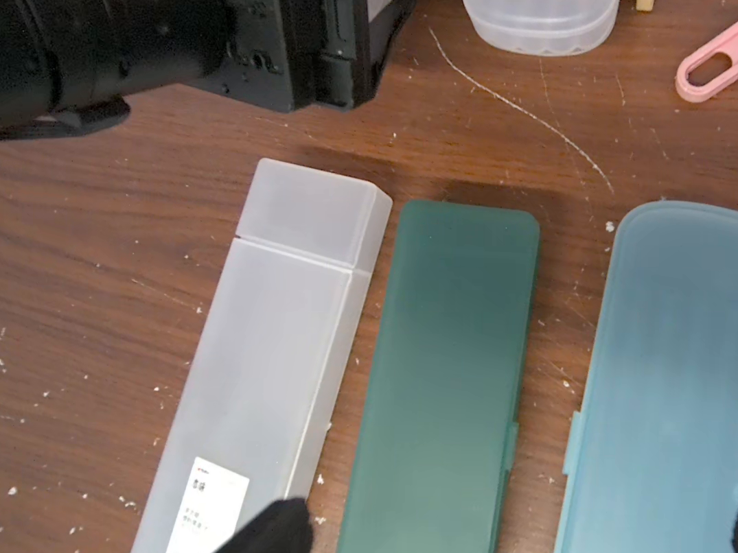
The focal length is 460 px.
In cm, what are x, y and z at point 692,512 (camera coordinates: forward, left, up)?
(16.4, -13.2, -9.2)

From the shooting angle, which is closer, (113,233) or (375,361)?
(375,361)

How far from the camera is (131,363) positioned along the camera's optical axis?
1.086 feet

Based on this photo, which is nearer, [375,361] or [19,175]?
[375,361]

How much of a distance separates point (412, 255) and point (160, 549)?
0.602 ft

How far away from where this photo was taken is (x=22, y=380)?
367mm

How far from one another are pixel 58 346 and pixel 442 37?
0.30m

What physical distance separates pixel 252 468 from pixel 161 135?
8.64 inches

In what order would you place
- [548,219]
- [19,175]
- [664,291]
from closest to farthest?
[664,291] < [548,219] < [19,175]

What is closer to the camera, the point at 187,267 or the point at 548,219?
the point at 548,219

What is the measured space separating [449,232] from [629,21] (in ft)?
0.50

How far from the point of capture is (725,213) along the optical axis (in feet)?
0.56

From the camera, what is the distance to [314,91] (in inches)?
8.07

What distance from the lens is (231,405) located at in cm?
26.5

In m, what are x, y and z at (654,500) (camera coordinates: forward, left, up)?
(0.172, -0.119, -0.089)

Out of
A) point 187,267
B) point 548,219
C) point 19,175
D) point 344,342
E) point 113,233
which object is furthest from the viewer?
point 19,175

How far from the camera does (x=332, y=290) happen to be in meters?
0.25

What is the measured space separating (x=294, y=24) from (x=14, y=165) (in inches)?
12.49

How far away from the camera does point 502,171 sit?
24.3 cm

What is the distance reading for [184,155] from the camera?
1.135 ft

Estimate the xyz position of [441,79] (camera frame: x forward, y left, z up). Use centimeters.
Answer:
(27.0, -4.4, 10.9)

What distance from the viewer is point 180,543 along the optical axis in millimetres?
263

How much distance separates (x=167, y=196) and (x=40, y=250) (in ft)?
0.33
